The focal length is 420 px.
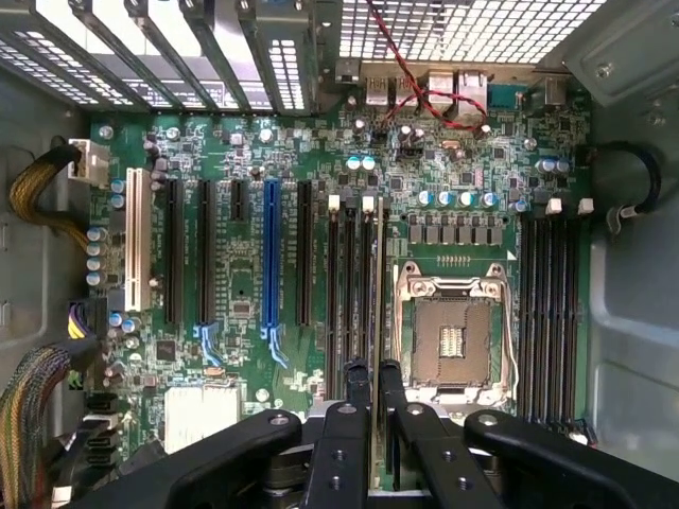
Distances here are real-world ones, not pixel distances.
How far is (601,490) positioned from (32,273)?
0.262 metres

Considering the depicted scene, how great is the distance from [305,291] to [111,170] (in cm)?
14.4

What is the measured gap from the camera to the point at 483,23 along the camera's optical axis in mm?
191

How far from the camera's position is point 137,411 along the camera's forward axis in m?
0.264

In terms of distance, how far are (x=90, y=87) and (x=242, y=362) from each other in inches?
7.09

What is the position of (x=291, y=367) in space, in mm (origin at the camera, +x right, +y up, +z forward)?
(-30, -69, 267)

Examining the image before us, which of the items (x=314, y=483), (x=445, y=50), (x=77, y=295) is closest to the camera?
(x=314, y=483)

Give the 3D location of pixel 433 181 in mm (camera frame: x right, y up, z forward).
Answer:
(61, 50, 269)

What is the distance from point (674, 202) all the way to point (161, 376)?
1.008ft

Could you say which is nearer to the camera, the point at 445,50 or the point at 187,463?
the point at 187,463

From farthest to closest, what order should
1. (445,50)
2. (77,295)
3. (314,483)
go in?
(77,295) → (445,50) → (314,483)

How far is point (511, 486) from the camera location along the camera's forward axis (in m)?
0.097

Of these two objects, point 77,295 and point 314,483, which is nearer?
point 314,483

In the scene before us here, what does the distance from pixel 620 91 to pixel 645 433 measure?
0.596 ft

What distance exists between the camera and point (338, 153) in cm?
26.7

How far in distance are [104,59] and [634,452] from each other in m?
0.344

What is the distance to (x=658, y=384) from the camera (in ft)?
0.712

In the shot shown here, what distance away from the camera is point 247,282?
0.873 feet

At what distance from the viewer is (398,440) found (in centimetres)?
10.8

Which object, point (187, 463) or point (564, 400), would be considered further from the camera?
point (564, 400)

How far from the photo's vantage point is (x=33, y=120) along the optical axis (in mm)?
222

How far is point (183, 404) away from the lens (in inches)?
10.03

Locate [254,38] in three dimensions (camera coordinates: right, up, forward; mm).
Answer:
(-34, 90, 169)
